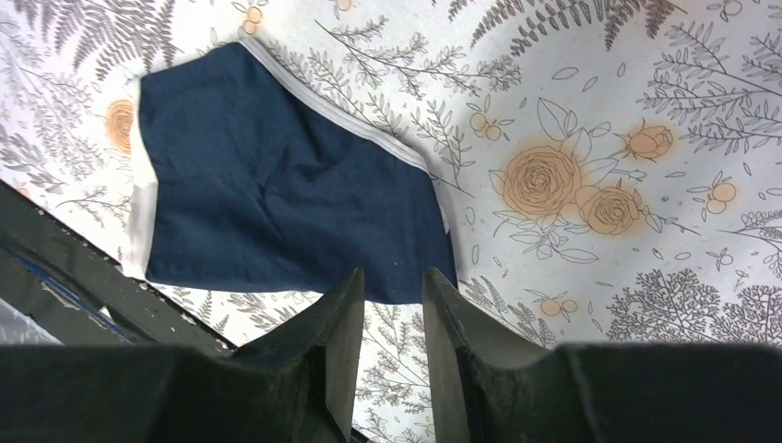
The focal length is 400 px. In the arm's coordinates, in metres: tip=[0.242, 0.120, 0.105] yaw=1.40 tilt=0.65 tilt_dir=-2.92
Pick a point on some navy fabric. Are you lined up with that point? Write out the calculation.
Navy fabric: pixel (291, 205)
Where the gripper would land, going straight down: (436, 216)
Offset right in the picture ≈ -0.094 m
Offset up in the picture ≈ 0.001 m
Picture right, in the arm's axes = (cos(yaw), sin(yaw)) = (cos(1.40), sin(1.40)) = (0.170, 0.985)
Picture up, in the arm's axes = (-sin(yaw), cos(yaw)) = (-0.985, 0.170)
Move = offset right × picture right + offset up × picture up = -0.094 × (0.170, 0.985) + 0.001 × (-0.985, 0.170) = (-0.017, -0.092) m
Target = tip + move = (0.242, 0.120) + (-0.017, -0.092) = (0.225, 0.028) m
Length of the move = √((-0.017)² + (-0.092)²) = 0.094 m
Lined up (within 0.02 m)? 0.094 ≥ 0.02, so no
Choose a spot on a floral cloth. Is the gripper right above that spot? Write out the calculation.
Floral cloth: pixel (585, 110)
Where the gripper would land, going straight down: (436, 216)
Offset right in the picture ≈ 0.075 m
Offset up in the picture ≈ 0.060 m
Picture right, in the arm's axes = (cos(yaw), sin(yaw)) = (cos(1.40), sin(1.40)) = (0.170, 0.985)
Picture up, in the arm's axes = (-sin(yaw), cos(yaw)) = (-0.985, 0.170)
Move = offset right × picture right + offset up × picture up = 0.075 × (0.170, 0.985) + 0.060 × (-0.985, 0.170) = (-0.046, 0.084) m
Target = tip + move = (0.242, 0.120) + (-0.046, 0.084) = (0.196, 0.204) m
Length of the move = √((-0.046)² + 0.084²) = 0.096 m
Lined up (within 0.02 m)? 0.096 ≥ 0.02, so no
